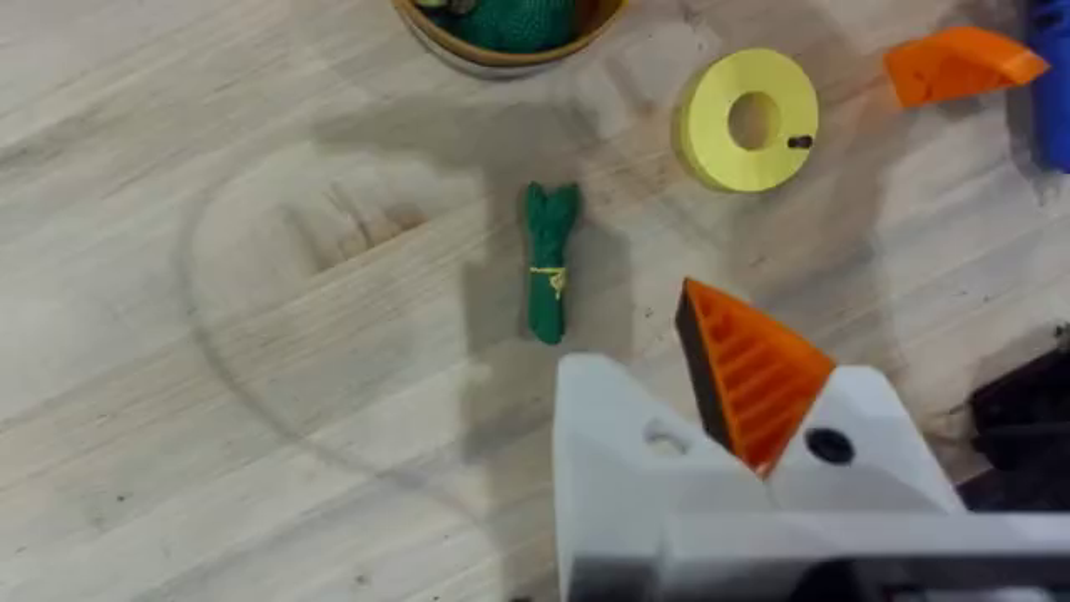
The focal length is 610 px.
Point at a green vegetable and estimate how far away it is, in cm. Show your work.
Location: (549, 265)
Opposite edges: (551, 189), (551, 343)
Apparent size = 343 − 189 = 154 px
Real size ≈ 10.1 cm
Distance from the camera = focal length × real size / apparent size = 610 × 10.1 / 154 = 40.0 cm
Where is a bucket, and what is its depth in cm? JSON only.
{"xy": [500, 25], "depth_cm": 34.5}
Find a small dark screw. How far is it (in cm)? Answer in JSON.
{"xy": [803, 142], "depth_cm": 40.9}
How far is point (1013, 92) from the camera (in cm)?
44.8
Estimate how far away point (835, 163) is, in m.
0.43
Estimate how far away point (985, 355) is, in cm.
45.8
